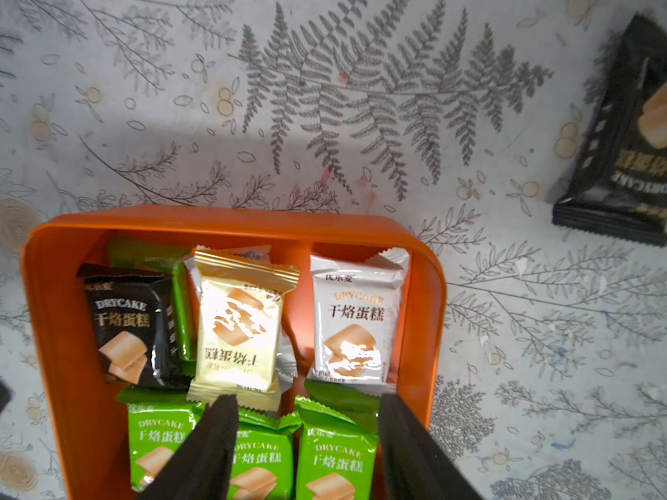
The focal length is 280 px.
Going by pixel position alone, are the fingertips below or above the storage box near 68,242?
Below
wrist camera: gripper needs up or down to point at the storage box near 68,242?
Up
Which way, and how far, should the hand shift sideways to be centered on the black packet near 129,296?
Left by 9.7 centimeters
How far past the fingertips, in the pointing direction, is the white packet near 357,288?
6.3 centimeters
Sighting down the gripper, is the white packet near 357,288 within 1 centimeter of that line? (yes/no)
No
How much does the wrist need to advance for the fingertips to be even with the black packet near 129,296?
6.1 centimeters
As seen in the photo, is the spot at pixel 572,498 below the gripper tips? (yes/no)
Yes
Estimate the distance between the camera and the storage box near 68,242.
14.0 centimeters
